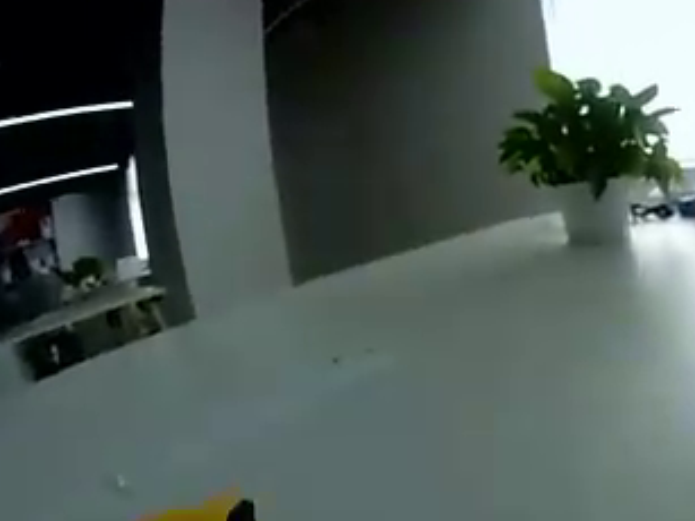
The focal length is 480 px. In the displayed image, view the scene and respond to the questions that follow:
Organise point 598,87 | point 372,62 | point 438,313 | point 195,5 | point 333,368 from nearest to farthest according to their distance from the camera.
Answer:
1. point 333,368
2. point 438,313
3. point 598,87
4. point 195,5
5. point 372,62

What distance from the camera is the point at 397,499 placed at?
0.229 m

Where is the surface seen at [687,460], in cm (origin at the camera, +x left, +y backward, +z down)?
(-15.9, -17.6, 10.1)

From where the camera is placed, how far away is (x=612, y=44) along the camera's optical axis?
6.644ft

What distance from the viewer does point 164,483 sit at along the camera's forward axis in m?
0.300

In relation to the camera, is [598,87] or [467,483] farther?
[598,87]

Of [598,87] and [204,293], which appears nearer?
[598,87]

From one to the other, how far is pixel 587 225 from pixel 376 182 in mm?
2376

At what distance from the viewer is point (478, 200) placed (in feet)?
8.671

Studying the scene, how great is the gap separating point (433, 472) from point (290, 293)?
2.683 feet

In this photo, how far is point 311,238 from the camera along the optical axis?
3.770 metres

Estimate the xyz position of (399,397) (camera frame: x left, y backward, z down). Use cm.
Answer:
(-3.7, -36.3, 10.6)

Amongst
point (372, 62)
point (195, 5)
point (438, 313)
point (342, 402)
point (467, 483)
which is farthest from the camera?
point (372, 62)

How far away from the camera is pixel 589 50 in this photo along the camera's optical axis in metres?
2.125

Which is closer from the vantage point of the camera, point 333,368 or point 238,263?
point 333,368

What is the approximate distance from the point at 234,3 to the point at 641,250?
9.215ft

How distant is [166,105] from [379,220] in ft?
5.212

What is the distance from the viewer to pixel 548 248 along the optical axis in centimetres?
92.5

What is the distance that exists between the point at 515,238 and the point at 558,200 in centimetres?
26.7

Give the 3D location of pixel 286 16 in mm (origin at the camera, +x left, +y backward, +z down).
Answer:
(620, -3490, -1887)

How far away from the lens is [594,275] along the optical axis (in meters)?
0.609

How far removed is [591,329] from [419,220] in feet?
8.544

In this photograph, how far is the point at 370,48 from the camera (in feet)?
9.928
